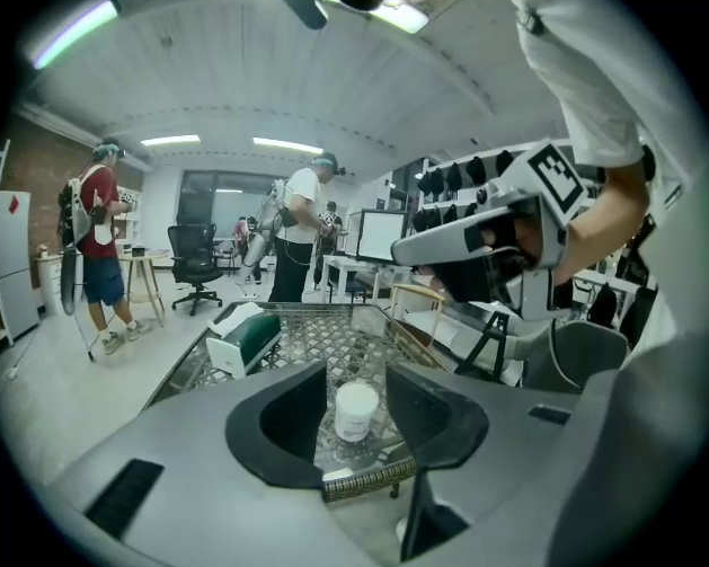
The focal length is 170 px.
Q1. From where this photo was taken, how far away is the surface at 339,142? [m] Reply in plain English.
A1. Somewhere near 2.71 m.

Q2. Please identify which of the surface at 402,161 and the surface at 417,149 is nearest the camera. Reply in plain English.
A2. The surface at 417,149, it seems.

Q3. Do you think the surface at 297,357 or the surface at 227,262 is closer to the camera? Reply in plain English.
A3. The surface at 297,357, I think.

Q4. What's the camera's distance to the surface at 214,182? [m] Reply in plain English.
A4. It's roughly 3.28 m from the lens.

